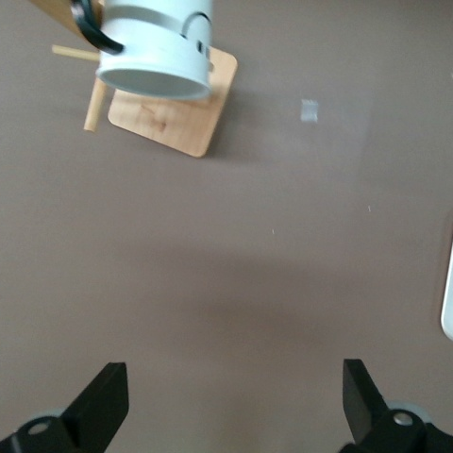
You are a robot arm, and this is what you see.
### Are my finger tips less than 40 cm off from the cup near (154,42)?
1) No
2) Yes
2

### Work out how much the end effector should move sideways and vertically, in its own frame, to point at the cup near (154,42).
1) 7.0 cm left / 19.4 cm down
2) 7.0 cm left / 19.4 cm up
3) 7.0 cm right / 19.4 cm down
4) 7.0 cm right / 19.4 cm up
2

